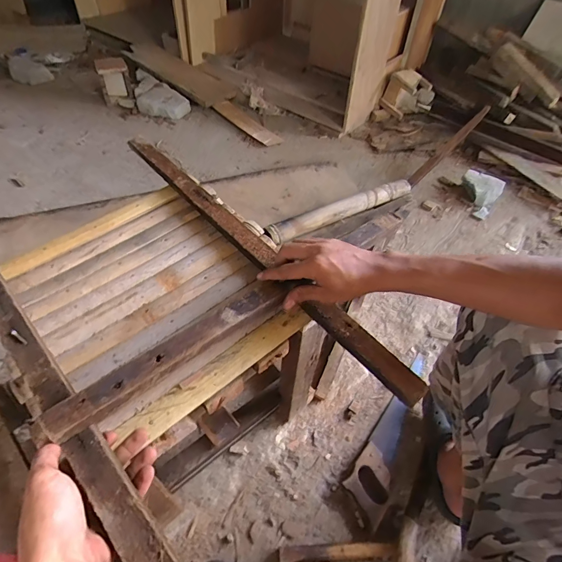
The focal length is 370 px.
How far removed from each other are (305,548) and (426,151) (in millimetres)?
1428

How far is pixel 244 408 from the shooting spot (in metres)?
0.705

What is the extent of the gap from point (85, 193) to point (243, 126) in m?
0.690

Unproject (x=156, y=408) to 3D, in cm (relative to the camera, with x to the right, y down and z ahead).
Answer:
(-14.1, 14.5, 41.6)

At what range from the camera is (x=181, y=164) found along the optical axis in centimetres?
142.1

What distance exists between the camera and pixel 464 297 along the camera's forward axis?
1.385ft

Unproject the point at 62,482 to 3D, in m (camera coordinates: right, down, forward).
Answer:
(-0.176, 0.161, 0.294)

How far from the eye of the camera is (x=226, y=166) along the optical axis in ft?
4.611

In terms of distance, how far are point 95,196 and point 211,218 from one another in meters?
0.876

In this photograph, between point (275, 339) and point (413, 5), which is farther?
point (413, 5)

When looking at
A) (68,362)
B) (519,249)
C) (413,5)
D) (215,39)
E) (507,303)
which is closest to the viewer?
(507,303)

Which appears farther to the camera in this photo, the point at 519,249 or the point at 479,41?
the point at 479,41

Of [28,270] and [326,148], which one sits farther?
[326,148]

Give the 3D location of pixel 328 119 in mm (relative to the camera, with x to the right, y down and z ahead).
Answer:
(202, -690, 1564)

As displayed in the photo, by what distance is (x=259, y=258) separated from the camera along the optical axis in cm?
53.4

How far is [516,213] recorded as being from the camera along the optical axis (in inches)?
51.00

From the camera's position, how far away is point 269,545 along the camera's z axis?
683mm

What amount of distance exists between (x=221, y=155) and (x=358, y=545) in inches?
51.86

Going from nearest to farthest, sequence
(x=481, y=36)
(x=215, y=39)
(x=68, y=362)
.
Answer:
(x=68, y=362), (x=481, y=36), (x=215, y=39)

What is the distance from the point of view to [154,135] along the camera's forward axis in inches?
58.20

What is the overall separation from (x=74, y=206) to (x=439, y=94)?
1551 millimetres

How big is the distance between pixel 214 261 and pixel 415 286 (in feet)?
0.955

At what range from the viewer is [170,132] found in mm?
1501
